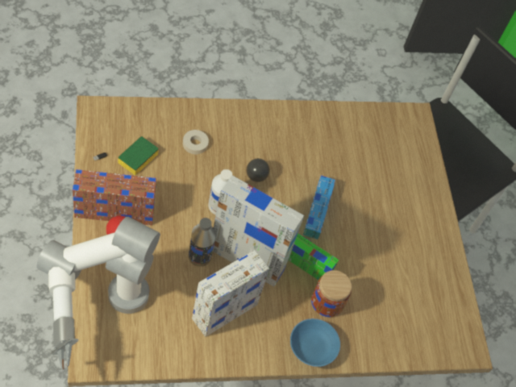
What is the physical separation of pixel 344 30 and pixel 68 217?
1.62 meters

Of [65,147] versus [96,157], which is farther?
[65,147]

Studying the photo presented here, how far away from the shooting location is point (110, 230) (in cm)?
220.4

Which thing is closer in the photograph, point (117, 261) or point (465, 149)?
point (117, 261)

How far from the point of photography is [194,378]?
2.08 metres

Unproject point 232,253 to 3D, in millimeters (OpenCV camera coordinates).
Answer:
(-66, 155, 2228)

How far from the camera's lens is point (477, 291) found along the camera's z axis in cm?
342.4

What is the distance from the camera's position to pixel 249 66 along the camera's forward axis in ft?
12.73

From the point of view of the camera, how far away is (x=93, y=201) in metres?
2.20

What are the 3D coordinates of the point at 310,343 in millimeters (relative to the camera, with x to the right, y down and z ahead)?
(131, 379, 2169)

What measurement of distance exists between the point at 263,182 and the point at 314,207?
170mm

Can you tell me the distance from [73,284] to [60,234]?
4.428 feet

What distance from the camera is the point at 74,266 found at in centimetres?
199.4

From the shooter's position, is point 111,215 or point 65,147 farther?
point 65,147

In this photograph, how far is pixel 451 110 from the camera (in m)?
3.30

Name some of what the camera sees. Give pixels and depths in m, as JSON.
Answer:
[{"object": "bottle", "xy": [201, 243], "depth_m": 2.142}, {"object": "sponge", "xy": [138, 156], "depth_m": 2.367}]

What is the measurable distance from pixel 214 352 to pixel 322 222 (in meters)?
0.47

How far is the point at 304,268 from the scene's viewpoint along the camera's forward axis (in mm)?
2271
